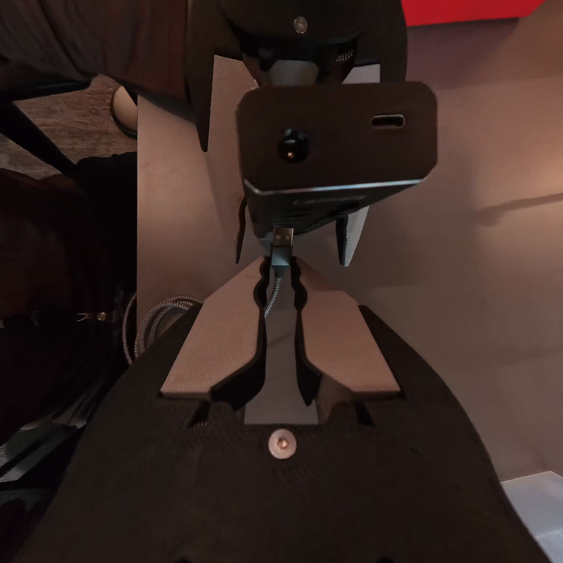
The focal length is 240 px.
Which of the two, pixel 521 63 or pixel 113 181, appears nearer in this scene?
pixel 521 63

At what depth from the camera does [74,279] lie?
276mm

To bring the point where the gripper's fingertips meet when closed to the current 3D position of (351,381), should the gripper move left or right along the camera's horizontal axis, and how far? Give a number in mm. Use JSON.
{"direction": "right", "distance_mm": 20}

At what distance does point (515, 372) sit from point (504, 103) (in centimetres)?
27.0

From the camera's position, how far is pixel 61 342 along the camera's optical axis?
268 mm

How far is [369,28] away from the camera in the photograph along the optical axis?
0.353ft

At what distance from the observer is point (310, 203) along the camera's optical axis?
0.244ft

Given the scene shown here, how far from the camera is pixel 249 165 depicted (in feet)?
0.184

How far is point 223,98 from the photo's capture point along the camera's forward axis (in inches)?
4.45

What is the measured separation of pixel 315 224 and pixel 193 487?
0.117 metres

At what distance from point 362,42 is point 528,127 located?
0.842 feet

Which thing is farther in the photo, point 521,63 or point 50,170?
point 50,170

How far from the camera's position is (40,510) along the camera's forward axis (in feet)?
0.805

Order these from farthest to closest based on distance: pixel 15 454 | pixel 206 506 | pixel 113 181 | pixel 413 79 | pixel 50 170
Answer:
1. pixel 50 170
2. pixel 15 454
3. pixel 113 181
4. pixel 413 79
5. pixel 206 506

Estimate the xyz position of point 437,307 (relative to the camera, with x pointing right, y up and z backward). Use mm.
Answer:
(151, -25, -228)

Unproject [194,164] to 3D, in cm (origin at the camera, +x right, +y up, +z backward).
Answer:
(-8.2, 10.9, -22.2)

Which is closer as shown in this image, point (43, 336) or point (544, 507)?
point (544, 507)

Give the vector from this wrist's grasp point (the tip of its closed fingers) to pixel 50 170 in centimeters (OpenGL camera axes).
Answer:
(-92.2, 42.9, -79.2)

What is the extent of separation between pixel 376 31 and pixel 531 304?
27.5cm

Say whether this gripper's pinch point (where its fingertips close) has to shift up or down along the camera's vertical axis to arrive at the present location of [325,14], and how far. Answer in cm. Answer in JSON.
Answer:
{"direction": "up", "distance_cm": 10.2}

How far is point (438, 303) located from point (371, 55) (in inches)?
8.06

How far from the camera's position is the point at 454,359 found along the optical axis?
227mm

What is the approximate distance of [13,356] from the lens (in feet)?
0.763

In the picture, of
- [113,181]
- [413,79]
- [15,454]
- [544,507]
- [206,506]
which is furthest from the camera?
[15,454]

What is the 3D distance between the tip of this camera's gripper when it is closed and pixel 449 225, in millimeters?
189

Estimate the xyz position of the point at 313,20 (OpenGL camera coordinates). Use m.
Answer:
(0.014, 0.113, -0.103)

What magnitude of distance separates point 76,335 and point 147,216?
0.182m
